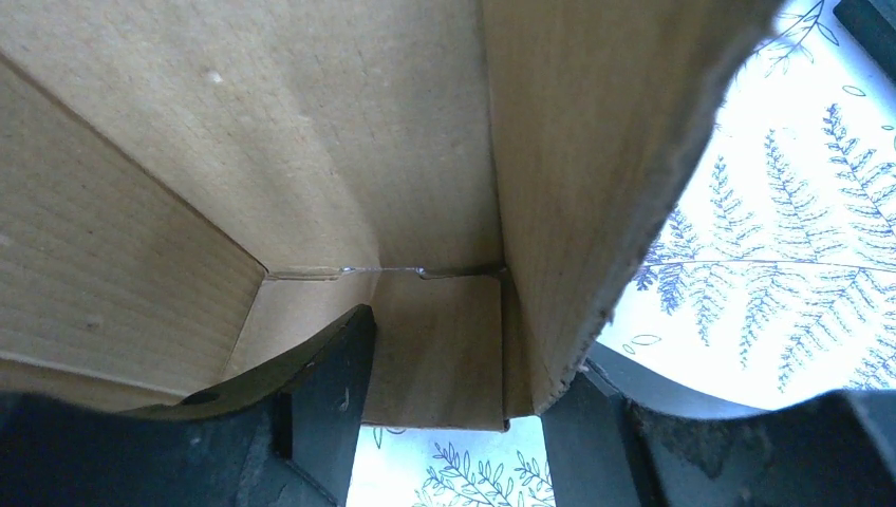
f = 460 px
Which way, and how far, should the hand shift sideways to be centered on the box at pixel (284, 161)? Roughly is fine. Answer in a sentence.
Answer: The lateral move that lines the hand up with the box at pixel (284, 161) is 4cm to the left.
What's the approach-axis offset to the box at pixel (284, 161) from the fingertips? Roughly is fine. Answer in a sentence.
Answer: The forward offset of the box at pixel (284, 161) from the gripper's fingertips along the approach axis is 1cm.
